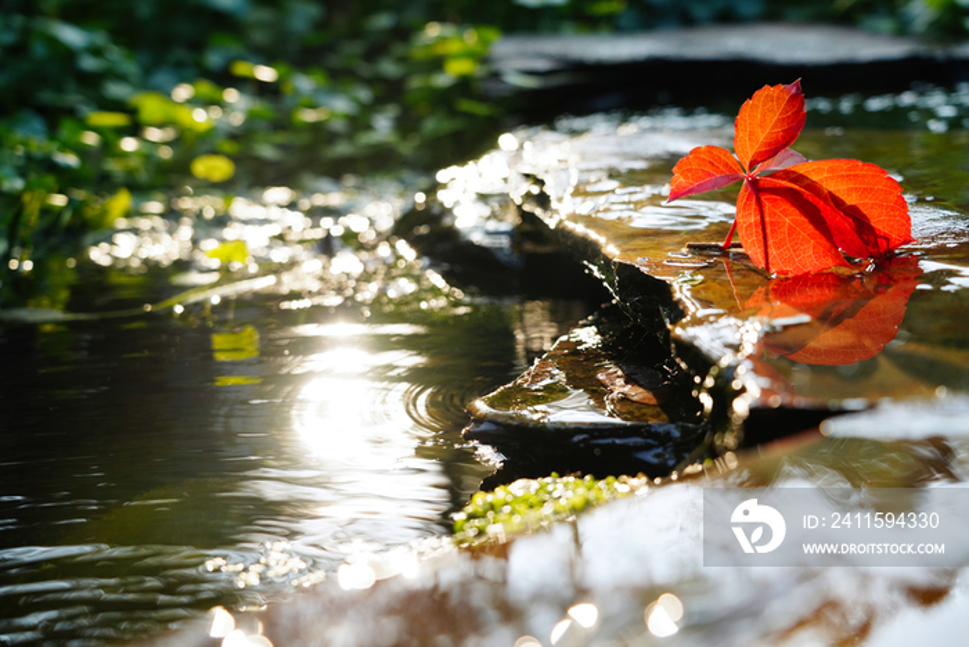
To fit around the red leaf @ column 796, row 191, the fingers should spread 9.7cm.
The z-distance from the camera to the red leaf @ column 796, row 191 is 43.9cm.
